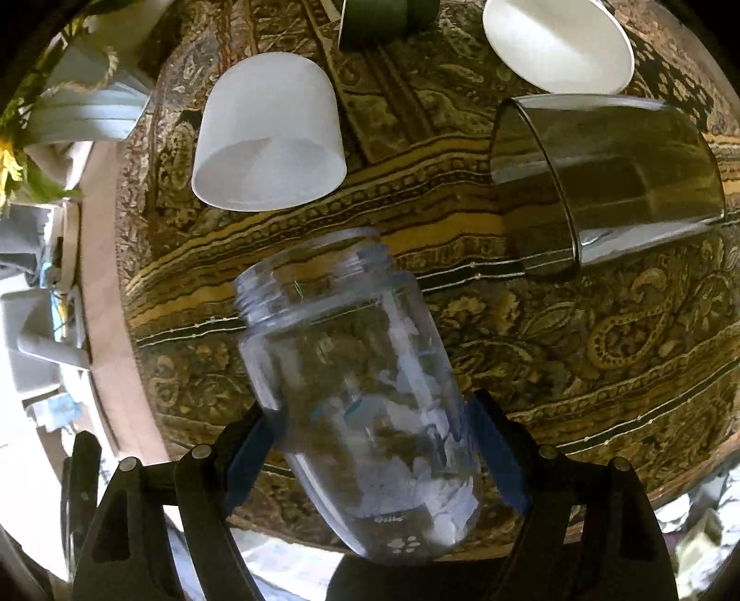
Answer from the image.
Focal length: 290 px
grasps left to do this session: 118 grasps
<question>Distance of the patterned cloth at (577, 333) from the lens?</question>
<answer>109 mm</answer>
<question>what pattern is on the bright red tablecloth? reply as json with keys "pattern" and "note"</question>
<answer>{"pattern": "paisley and stripes", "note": "the tablecloth isn't bright red, it's mostly brown and gold with black"}</answer>
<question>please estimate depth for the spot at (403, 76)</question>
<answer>114 mm</answer>
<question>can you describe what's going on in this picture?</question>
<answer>a black gripper with blue pads is positioned around a clear, empty bottle with no lid, over a table covered in a brown paisley cloth. a few cups are lying around it, including white ones and a see-through dark tinted one. there's a yellow flower and some clutter off to the left.</answer>
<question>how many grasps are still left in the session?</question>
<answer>118 grasps</answer>
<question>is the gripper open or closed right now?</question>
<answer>open, around the bottle</answer>
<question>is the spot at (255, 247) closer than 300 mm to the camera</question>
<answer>yes</answer>
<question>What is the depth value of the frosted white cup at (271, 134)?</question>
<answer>77 mm</answer>
